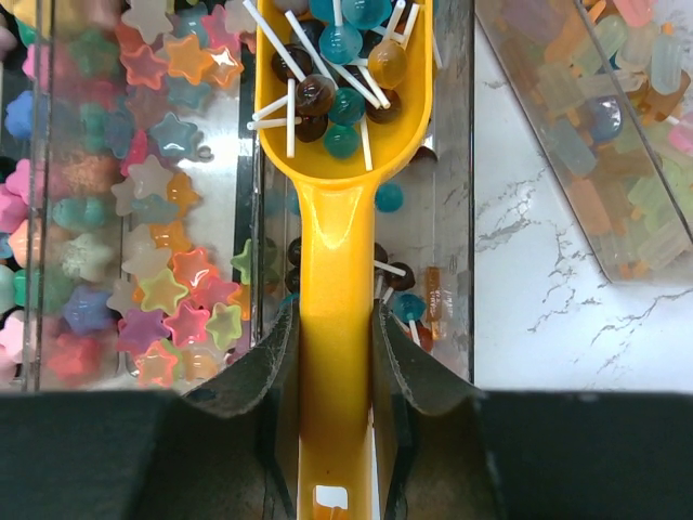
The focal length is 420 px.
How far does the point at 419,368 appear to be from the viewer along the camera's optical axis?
0.09 m

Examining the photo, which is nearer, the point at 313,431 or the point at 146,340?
the point at 313,431

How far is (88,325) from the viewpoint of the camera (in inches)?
7.39

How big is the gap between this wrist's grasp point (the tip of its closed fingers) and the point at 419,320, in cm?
6.4

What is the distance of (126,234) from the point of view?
0.20 metres

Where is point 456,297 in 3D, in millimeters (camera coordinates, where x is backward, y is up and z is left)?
(-203, -17, -53)

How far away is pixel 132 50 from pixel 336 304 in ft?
0.55

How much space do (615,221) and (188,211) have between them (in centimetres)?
21.3

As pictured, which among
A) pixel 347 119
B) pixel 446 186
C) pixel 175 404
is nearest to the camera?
pixel 175 404

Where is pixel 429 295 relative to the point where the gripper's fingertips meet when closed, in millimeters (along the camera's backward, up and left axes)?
(-59, 4, -43)

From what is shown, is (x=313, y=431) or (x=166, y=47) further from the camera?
(x=166, y=47)

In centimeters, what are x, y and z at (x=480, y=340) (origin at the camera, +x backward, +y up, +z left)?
(-21.4, -4.0, -6.9)

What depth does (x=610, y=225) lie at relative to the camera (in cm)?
21.1

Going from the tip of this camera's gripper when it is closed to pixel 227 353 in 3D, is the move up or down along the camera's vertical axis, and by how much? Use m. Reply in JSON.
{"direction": "down", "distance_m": 0.022}

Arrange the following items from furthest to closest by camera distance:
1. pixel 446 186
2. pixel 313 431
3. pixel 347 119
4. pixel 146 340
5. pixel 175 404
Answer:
pixel 446 186 → pixel 146 340 → pixel 347 119 → pixel 313 431 → pixel 175 404

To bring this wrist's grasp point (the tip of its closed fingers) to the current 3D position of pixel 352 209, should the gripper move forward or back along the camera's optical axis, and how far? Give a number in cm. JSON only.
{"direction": "back", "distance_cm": 2.1}

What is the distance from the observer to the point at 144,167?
0.643 ft

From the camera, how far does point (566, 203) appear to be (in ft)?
0.71

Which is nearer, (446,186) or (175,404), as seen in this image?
(175,404)

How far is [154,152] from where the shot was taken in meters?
0.20

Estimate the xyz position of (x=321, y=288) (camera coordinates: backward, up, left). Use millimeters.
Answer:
(-126, -8, 7)

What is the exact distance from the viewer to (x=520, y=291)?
215 millimetres

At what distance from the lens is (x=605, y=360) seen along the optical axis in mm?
215

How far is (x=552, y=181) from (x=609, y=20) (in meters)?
0.08

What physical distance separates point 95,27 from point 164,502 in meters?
0.22

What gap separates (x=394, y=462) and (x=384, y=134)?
109 mm

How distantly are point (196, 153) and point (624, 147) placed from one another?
8.19 inches
